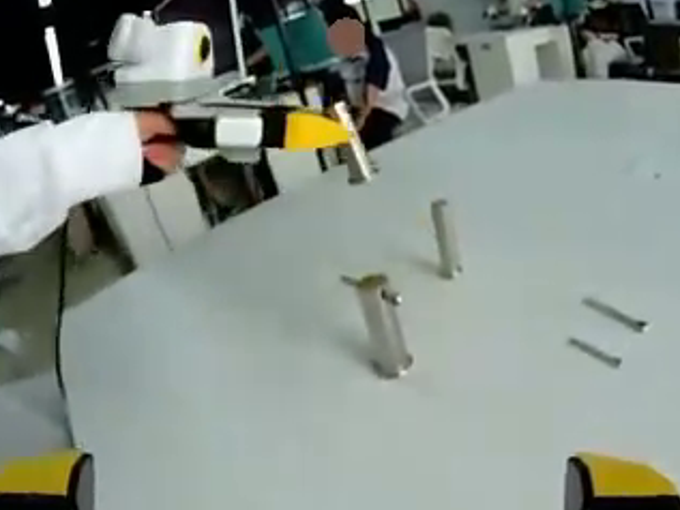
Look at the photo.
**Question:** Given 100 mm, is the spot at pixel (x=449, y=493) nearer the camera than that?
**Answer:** no

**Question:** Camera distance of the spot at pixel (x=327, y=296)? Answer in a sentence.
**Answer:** From the lens, the spot at pixel (x=327, y=296) is about 390 mm away.

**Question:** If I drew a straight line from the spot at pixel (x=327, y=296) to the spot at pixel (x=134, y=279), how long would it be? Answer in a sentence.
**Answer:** The Euclidean distance from the spot at pixel (x=327, y=296) to the spot at pixel (x=134, y=279) measures 303 mm.

